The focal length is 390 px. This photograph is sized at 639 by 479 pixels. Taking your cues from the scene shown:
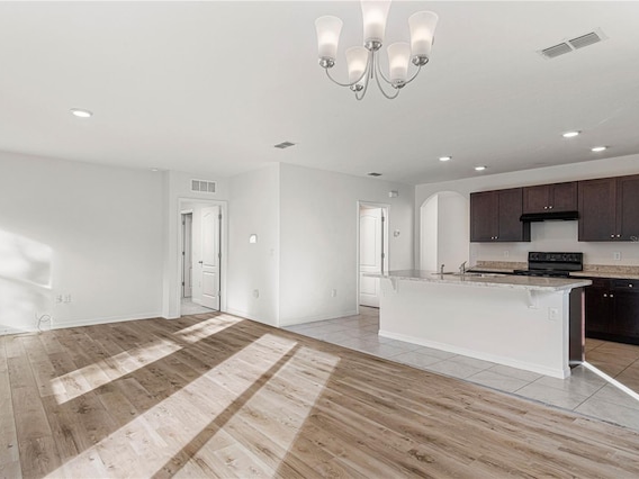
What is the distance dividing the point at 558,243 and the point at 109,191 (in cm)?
729

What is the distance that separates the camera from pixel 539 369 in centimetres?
399

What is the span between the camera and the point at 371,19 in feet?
5.91

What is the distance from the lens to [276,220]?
6032mm

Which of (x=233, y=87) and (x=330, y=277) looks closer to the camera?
(x=233, y=87)

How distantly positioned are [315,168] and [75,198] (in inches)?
149

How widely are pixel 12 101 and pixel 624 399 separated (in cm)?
594

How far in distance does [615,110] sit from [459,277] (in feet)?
7.31

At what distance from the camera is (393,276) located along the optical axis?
5.08 meters

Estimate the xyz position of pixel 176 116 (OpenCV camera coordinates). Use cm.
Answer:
(-143, -123, 382)

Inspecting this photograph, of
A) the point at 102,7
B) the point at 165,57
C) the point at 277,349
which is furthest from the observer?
the point at 277,349

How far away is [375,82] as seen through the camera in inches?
119

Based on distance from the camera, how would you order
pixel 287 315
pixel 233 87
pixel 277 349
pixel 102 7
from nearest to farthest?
pixel 102 7
pixel 233 87
pixel 277 349
pixel 287 315

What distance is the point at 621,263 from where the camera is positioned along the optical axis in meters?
5.64

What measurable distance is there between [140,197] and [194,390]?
4206mm

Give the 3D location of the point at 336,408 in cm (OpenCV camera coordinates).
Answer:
(14, 136, 310)

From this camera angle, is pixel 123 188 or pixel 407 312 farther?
pixel 123 188

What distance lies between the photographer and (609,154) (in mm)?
5470

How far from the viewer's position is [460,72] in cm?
287

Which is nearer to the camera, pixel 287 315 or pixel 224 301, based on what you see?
pixel 287 315

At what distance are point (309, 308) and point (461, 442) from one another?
393 centimetres

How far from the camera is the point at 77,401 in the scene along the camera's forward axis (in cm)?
318

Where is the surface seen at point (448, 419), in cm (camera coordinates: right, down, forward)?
(97, 136, 293)
